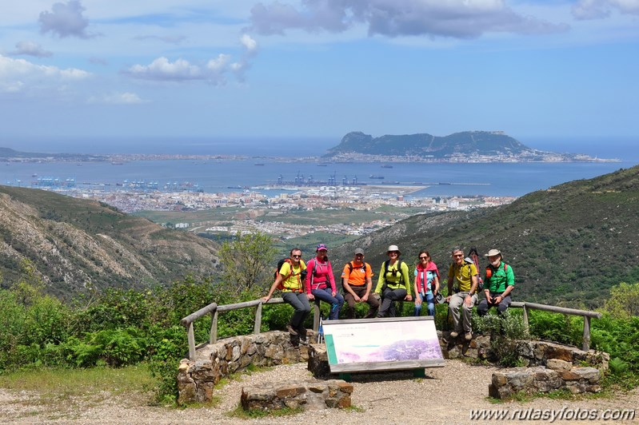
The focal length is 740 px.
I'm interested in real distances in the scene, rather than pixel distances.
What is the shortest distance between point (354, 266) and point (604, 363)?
4041mm

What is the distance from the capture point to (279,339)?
11844 mm

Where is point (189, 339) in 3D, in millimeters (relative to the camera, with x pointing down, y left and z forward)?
(1677, 1724, 9789)

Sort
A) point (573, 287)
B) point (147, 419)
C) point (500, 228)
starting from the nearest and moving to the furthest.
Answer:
point (147, 419)
point (573, 287)
point (500, 228)

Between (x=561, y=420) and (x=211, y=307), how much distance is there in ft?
16.2

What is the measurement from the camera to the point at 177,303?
13430 mm

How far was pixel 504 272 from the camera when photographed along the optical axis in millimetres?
11750

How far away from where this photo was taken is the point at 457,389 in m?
10.3

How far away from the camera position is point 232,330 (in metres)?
11.8

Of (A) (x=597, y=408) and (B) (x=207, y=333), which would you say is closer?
(A) (x=597, y=408)

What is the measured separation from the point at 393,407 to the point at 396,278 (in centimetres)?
297

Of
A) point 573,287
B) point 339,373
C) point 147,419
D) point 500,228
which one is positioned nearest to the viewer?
point 147,419

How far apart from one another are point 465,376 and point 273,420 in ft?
11.6

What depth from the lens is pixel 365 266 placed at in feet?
39.8

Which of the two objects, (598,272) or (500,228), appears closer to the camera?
(598,272)

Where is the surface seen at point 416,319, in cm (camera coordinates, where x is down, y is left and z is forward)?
(161, -146, 1115)

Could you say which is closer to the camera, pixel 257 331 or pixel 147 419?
pixel 147 419

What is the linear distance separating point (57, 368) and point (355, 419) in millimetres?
5343

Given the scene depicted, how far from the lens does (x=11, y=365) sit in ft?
38.1

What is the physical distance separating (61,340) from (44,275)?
48256 mm

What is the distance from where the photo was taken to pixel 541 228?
5641 centimetres

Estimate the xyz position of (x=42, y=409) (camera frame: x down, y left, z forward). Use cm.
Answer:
(248, 348, 931)

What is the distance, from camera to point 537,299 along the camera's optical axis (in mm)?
39219
